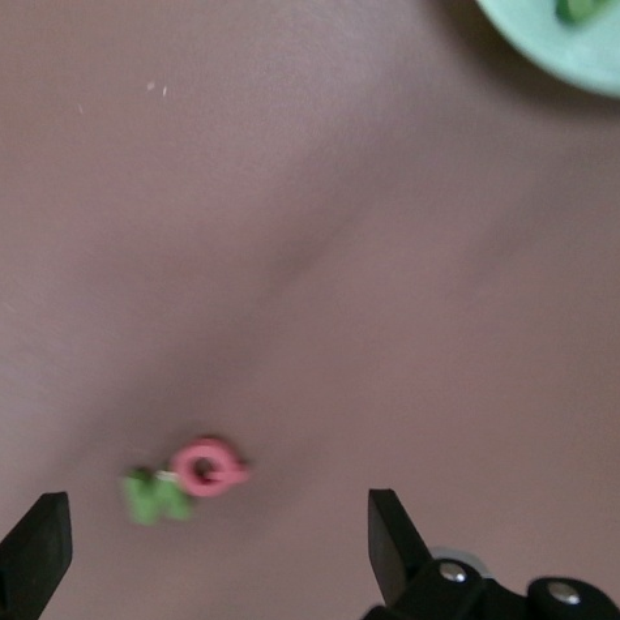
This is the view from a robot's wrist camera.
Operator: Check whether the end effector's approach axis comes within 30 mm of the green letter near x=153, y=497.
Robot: No
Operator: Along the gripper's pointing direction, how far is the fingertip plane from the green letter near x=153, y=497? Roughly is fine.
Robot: About 12 cm along the axis.
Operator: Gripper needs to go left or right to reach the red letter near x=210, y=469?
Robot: Left, no doubt.
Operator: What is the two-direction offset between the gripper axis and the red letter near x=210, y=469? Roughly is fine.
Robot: The gripper should go 1 cm left and 4 cm down.
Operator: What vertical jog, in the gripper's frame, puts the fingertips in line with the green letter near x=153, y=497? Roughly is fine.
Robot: Go 6 cm down.
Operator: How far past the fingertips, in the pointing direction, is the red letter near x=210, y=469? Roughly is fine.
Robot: About 12 cm, forward only.
